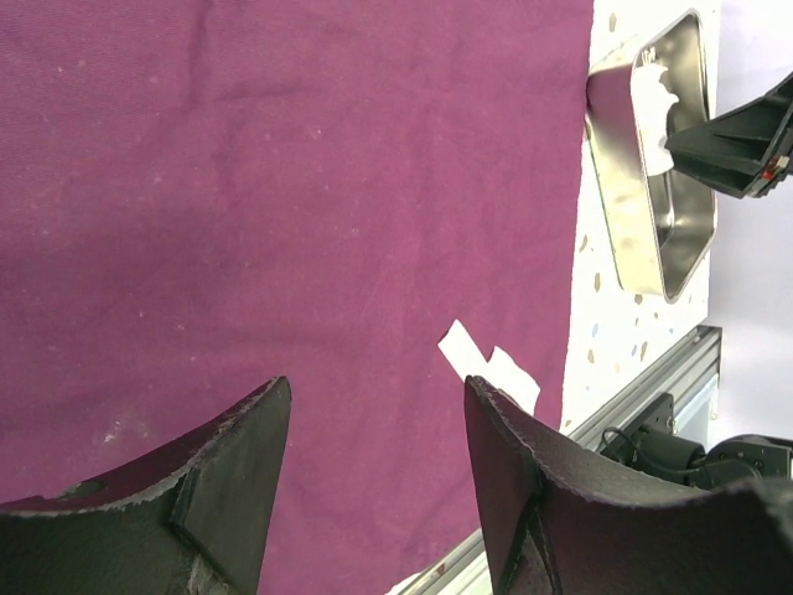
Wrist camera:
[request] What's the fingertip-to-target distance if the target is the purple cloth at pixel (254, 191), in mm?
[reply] 118 mm
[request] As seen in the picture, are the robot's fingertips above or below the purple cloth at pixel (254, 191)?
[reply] below
